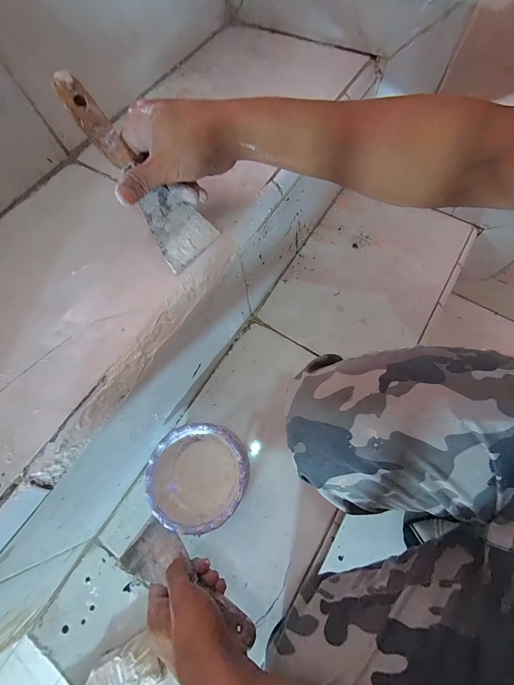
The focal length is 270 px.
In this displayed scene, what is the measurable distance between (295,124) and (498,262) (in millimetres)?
575

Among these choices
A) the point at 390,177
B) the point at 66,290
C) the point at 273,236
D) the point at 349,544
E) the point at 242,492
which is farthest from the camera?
the point at 349,544

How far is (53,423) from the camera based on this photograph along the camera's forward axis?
0.244 metres

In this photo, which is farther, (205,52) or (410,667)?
(205,52)

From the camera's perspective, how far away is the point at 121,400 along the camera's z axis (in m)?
0.272

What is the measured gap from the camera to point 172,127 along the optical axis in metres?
0.235

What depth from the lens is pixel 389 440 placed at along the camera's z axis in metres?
0.228

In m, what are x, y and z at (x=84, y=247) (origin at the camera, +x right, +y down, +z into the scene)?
(-0.203, -0.112, 0.317)

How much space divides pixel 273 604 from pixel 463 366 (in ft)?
1.214

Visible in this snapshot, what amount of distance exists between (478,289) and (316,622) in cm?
72.2

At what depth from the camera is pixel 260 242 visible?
36.5cm

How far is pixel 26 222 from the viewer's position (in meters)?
0.322

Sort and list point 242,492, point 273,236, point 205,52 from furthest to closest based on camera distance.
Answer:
point 205,52
point 273,236
point 242,492

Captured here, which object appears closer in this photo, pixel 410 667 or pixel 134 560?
pixel 410 667

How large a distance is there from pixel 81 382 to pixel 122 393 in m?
0.037

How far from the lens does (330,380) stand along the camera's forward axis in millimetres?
261

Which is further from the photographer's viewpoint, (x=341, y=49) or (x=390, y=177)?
(x=341, y=49)

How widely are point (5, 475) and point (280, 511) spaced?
0.316 meters

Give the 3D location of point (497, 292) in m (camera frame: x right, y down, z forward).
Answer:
(0.556, -0.116, 0.625)

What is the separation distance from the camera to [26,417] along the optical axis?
24.8 centimetres

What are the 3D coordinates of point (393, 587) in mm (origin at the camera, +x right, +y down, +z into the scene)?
(146, 263, 290)

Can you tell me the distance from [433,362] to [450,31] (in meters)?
0.440

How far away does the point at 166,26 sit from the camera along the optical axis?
1.311 ft
